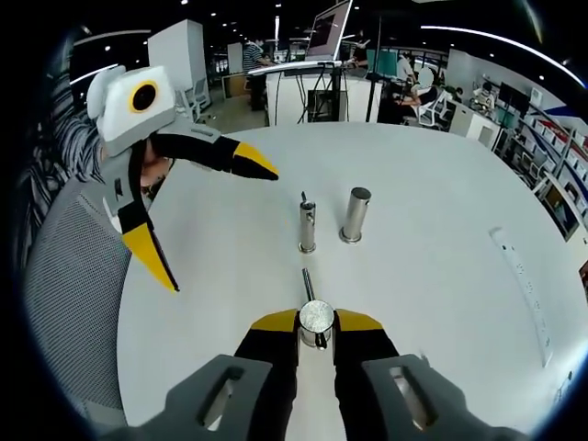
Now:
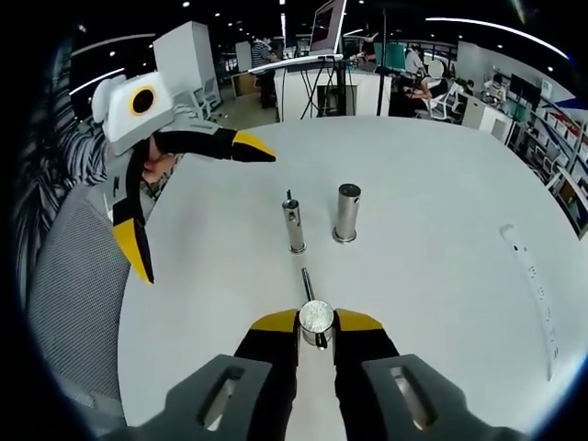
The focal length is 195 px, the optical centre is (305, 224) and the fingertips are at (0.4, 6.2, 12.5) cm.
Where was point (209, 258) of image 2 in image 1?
[215, 260]
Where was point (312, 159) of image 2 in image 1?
[313, 163]
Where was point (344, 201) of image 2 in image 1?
[355, 203]
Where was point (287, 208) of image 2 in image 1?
[304, 208]
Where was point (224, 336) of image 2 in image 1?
[226, 336]
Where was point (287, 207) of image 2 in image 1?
[304, 208]
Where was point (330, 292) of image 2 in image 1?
[332, 292]
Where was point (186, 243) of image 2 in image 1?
[189, 245]
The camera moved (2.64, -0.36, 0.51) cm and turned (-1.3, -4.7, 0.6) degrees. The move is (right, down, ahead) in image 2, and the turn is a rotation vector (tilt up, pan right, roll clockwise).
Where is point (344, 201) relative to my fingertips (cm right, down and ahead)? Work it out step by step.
In image 1: (355, 203)
Lens distortion: small
Corrected for the turn = (355, 203) rotated by (1.3, 4.7, -0.6) degrees = (372, 197)
Parallax in x = 372 − 344 = 28 px
Pixels from centre = 372 − 305 = 67 px
Depth = (focal length × move right − pixels from centre × move ahead) / parallax = (195 × 2.64 − 67 × 0.51) / 28 = (514.8 − 34.17) / 28 = 480.63 / 28 = 17.2 cm
Right of the camera = (x − centre x) × depth / focal length = (344 − 305) × 17.2 / 195 = 3.4 cm
Down from the camera = (y − centre y) × depth / focal length = (201 − 224) × 17.2 / 195 = -2.0 cm
From the fingertips = (right, down, depth) − fingertips = (3.4, -2.0, 17.2) − (0.4, 6.2, 12.5) = (3.0, -8.2, 4.7) cm
If I closed now, would that point be between the fingertips? no
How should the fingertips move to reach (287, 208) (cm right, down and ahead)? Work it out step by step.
In image 1: (304, 208)
Lens distortion: small
Corrected for the turn = (304, 208) rotated by (1.3, 4.7, -0.6) degrees = (320, 203)
Parallax in x = 320 − 287 = 33 px
Pixels from centre = 320 − 305 = 15 px
Depth = (focal length × move right − pixels from centre × move ahead) / parallax = (195 × 2.64 − 15 × 0.51) / 33 = (514.8 − 7.65) / 33 = 507.15 / 33 = 15.4 cm
Right of the camera = (x − centre x) × depth / focal length = (287 − 305) × 15.4 / 195 = -1.4 cm
Down from the camera = (y − centre y) × depth / focal length = (208 − 224) × 15.4 / 195 = -1.3 cm
From the fingertips = (right, down, depth) − fingertips = (-1.4, -1.3, 15.4) − (0.4, 6.2, 12.5) = (-1.8, -7.5, 2.9) cm
If I closed now, would that point be between the fingertips? no
